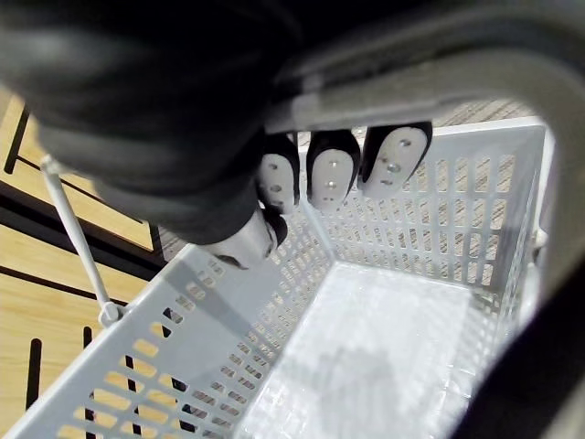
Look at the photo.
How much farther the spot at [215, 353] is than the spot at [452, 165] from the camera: 2.6 in.
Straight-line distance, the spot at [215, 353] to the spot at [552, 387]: 10.9 in.
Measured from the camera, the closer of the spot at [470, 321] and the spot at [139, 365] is the spot at [139, 365].
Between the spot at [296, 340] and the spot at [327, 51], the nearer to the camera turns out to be the spot at [327, 51].
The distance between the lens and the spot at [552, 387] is 2.2 in.
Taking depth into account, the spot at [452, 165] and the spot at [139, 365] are 11.9 in apart.
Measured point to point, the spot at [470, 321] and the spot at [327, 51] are 12.9 in apart.
